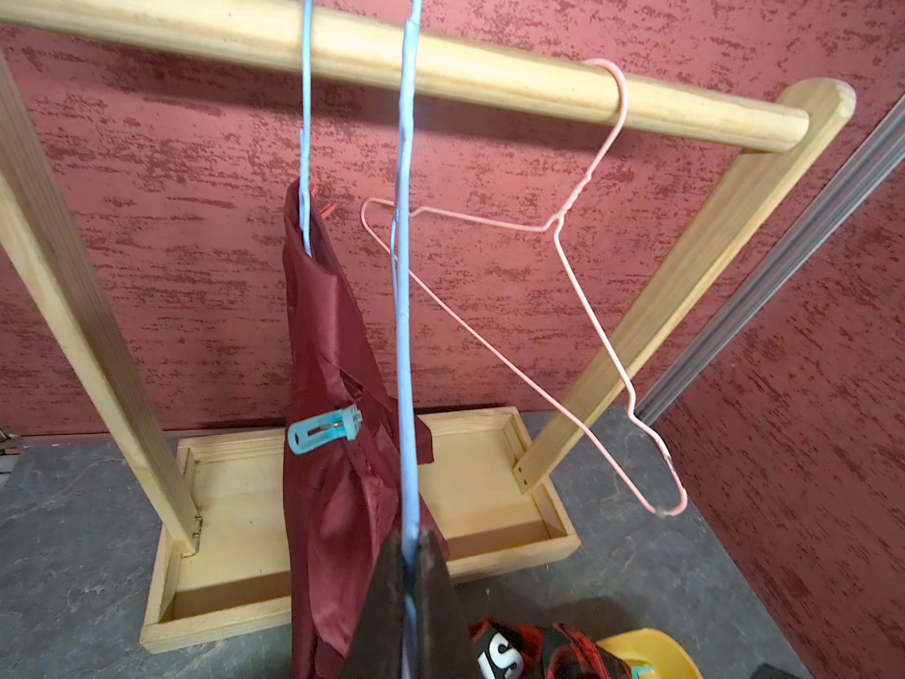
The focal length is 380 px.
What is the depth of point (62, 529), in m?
0.503
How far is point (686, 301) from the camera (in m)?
0.373
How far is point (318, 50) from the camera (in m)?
0.186
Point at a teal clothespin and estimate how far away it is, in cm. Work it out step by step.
Location: (324, 431)
Edges: (288, 442), (361, 419)
Size in the image = √((361 − 288)² + (442 − 419)²) = 77 px
Physical size ≈ 3.7 cm
Distance from the camera = focal length × physical size ÷ size in the image = 380 × 3.7 ÷ 77 = 18.3 cm
